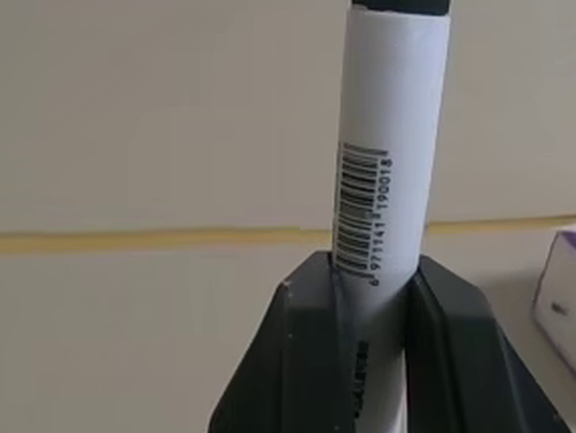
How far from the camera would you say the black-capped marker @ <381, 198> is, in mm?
about 117 mm
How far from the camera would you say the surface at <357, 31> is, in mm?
about 113 mm
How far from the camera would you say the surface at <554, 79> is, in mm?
about 673 mm
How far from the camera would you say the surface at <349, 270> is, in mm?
about 121 mm
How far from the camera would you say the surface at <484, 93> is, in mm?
about 646 mm
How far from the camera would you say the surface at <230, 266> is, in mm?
about 455 mm
